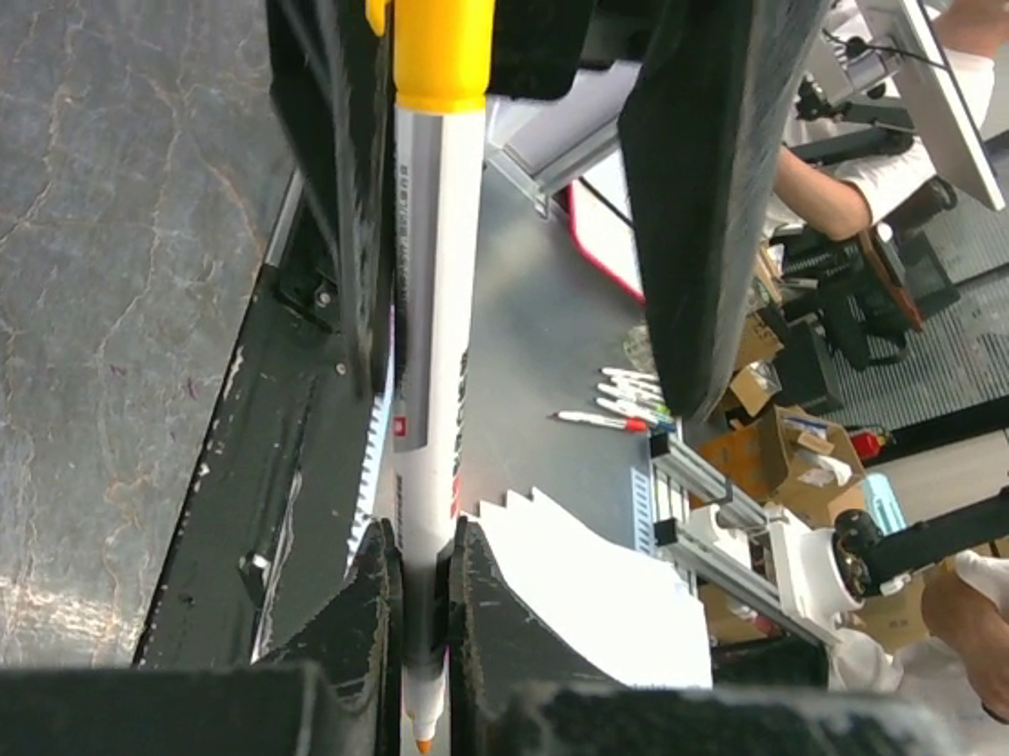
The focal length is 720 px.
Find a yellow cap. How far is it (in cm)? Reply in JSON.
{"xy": [440, 35], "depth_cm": 7.6}
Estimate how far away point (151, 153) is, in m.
0.476
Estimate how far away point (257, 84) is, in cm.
57.5
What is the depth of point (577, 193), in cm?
89.0
